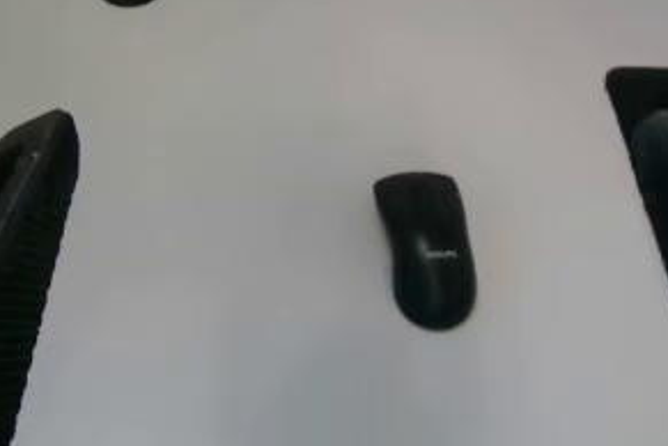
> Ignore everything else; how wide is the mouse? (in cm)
5.0
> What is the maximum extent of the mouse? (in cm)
10.5
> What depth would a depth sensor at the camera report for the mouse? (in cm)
48.9
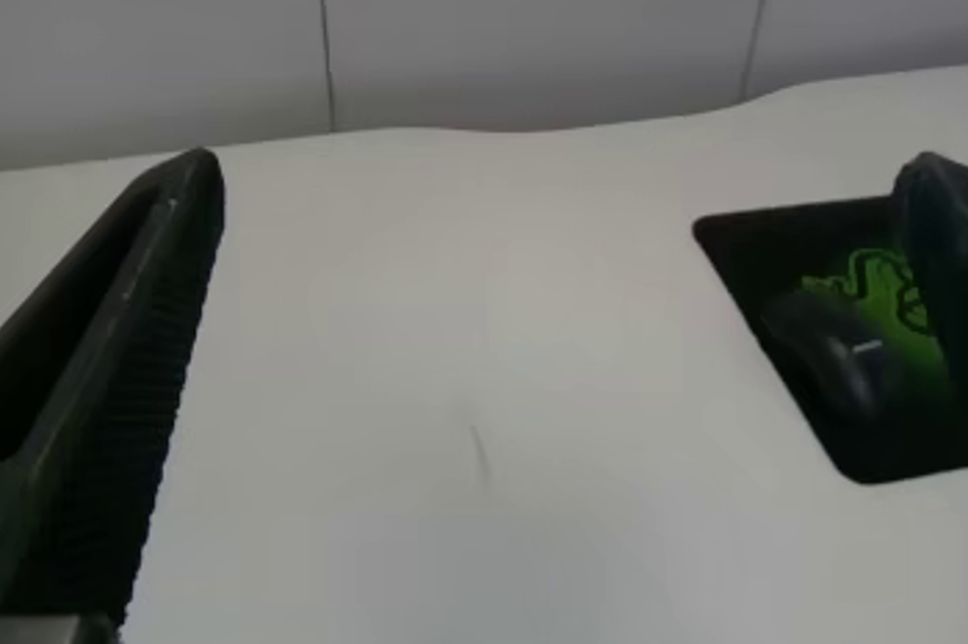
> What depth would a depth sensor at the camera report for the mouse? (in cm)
58.2
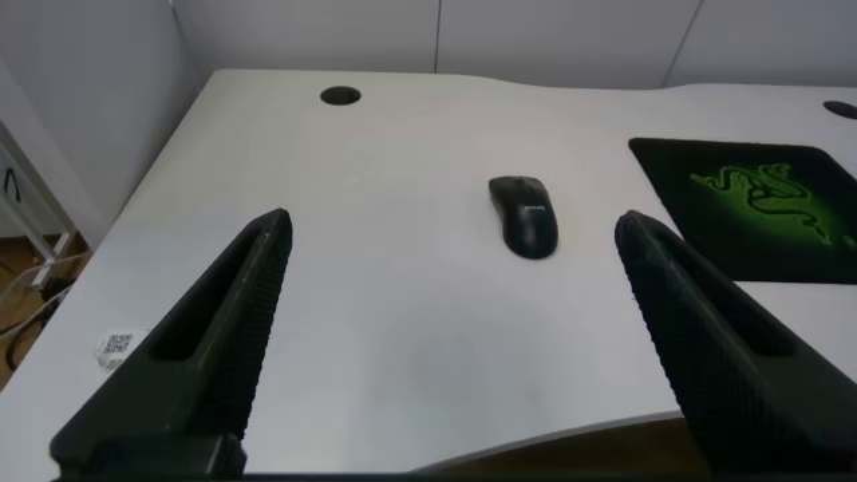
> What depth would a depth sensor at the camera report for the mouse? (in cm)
43.8
